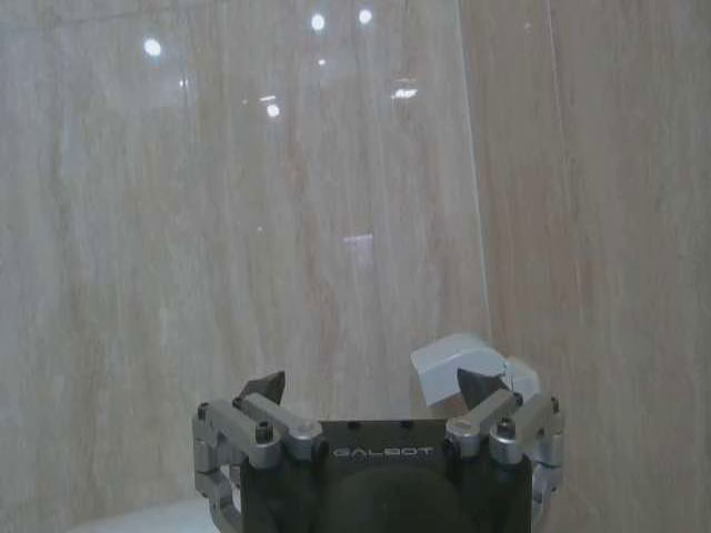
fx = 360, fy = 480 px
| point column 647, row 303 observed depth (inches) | 11 |
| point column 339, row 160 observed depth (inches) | 24 |
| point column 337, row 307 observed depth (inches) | 24 |
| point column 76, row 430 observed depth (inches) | 23 |
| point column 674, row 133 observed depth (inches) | 10 |
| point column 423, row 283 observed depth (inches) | 24 |
